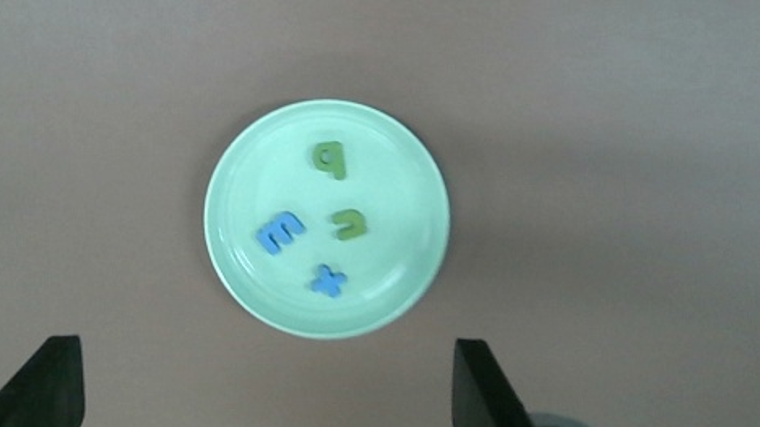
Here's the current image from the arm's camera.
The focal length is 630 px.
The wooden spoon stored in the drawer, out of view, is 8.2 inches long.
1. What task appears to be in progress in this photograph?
A gripper appears to be positioned to pick up or place small letter-shaped pieces on a plate.
2. What distance separates the green plate at (x=328, y=218) from the camera, in inches? Roughly is fine.
21 in
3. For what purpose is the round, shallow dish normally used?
It is normally used for serving or holding food.
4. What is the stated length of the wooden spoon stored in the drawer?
The stated length of the wooden spoon is 8.2 inches.
5. How far is the green plate at (x=328, y=218) displaced sideways from the gripper fingers, in inches? Roughly is fine.
right 1 in
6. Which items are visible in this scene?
A plate, four small letter-shaped or symbol-shaped pieces, and dark gripper fingers.
